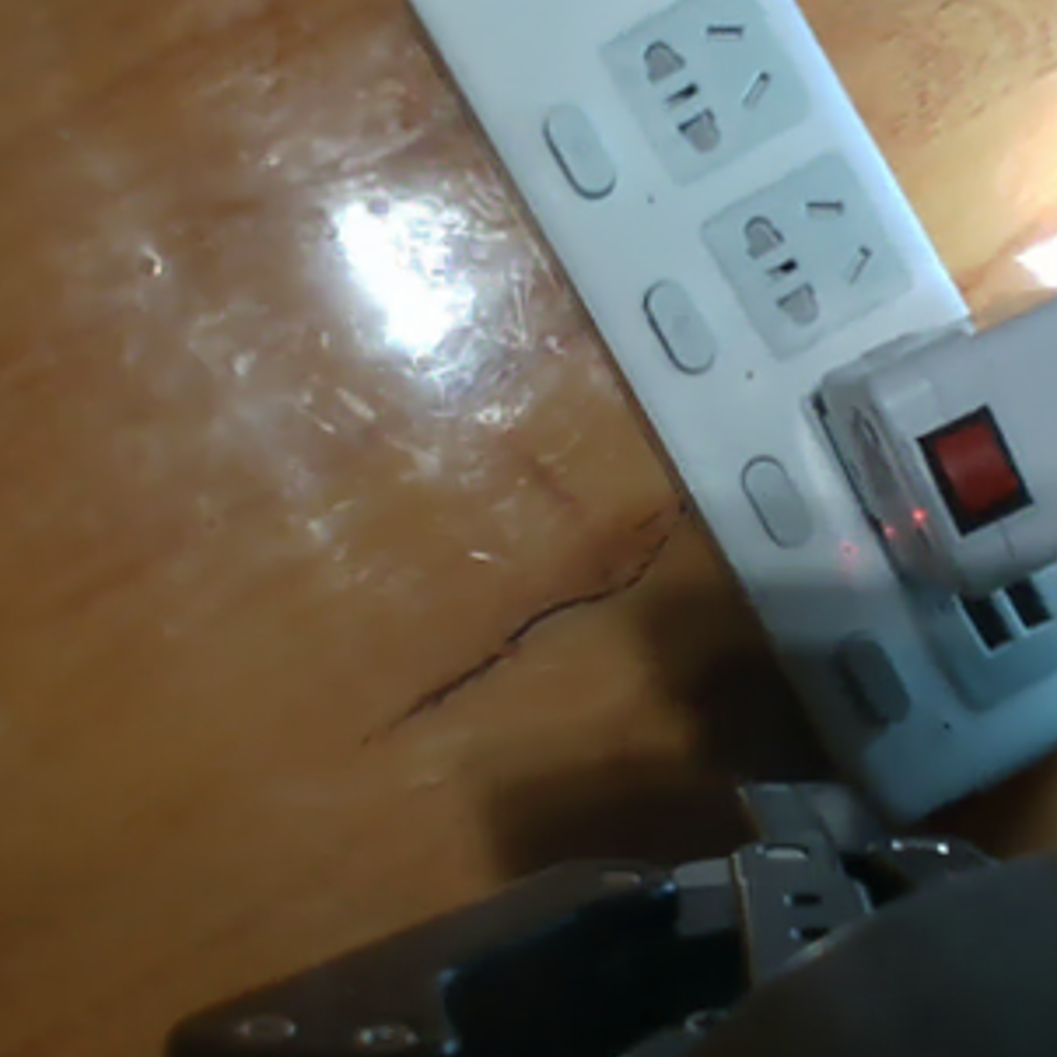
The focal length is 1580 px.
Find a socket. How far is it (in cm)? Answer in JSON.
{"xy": [705, 78], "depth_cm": 33.0}
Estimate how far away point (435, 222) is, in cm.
36.2
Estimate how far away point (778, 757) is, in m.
0.36
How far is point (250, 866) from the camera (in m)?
0.36
